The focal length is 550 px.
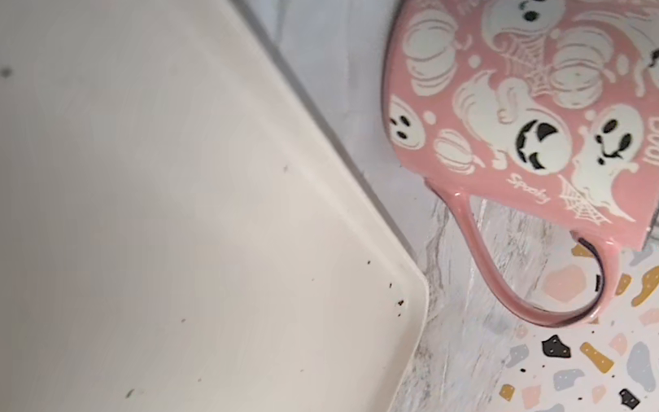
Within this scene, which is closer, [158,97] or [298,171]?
[158,97]

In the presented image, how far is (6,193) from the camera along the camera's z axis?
0.411 feet

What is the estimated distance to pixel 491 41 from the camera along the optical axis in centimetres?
20.6

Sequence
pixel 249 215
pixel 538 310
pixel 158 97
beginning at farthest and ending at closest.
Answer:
pixel 538 310 → pixel 249 215 → pixel 158 97

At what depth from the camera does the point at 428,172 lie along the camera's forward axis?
0.248 metres

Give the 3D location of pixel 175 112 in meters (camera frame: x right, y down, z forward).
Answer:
(-0.037, -0.020, 0.154)

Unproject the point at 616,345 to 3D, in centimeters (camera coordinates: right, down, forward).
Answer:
(40.4, 18.1, 69.9)

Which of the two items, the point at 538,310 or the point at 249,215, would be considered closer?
the point at 249,215

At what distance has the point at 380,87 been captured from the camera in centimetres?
23.9

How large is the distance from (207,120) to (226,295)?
5.4cm

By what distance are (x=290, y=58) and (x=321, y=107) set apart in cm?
2.5

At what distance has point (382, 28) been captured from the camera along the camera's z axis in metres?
0.229

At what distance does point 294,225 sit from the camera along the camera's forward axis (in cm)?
20.9

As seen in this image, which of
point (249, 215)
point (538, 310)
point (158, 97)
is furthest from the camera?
point (538, 310)

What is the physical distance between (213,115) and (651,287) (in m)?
0.741

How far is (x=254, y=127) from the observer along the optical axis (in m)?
0.179

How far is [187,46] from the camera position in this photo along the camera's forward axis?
15.2cm

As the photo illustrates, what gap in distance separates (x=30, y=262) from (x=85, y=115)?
0.032 m

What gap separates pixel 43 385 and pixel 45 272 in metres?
0.028

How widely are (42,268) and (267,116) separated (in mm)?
74

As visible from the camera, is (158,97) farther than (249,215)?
No

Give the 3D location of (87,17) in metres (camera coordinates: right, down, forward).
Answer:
(-0.048, -0.034, 0.131)

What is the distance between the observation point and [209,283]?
0.180 metres
